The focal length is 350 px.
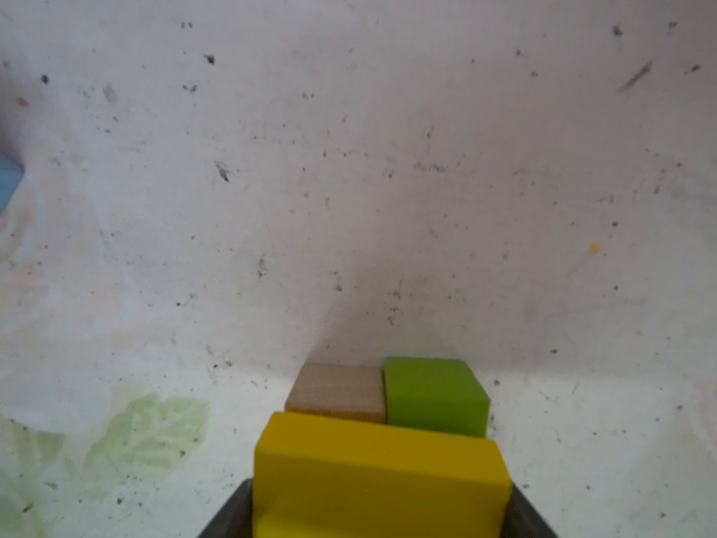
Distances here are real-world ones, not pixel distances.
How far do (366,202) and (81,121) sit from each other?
92 millimetres

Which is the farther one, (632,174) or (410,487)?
(632,174)

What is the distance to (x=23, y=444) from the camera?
13.3cm

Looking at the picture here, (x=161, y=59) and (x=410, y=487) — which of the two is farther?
(x=161, y=59)

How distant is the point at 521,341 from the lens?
0.120m

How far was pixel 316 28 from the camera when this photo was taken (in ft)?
0.364

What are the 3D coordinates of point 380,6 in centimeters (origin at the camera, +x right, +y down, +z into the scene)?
(0.7, -7.3, 11.0)

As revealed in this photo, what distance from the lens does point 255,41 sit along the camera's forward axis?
0.369 feet

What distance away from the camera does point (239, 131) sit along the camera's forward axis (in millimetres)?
116

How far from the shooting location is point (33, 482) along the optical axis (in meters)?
0.135

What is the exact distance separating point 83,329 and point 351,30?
130 mm

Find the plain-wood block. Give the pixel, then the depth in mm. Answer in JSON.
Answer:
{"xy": [337, 392], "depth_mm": 105}

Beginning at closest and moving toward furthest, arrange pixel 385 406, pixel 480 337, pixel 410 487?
pixel 410 487 < pixel 385 406 < pixel 480 337

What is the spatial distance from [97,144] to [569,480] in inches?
7.94

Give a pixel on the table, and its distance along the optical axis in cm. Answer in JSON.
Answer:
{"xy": [424, 159], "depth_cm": 11.4}

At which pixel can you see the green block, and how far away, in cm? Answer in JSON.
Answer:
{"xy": [434, 394], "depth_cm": 9.7}

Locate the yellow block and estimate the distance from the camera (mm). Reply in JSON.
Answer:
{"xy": [380, 485], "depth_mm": 77}

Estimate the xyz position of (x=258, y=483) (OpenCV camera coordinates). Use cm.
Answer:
(-2.4, 4.8, 8.0)

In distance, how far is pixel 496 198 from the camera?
11.5 cm

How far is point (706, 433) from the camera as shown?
122 millimetres

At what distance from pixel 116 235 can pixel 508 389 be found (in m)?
0.146
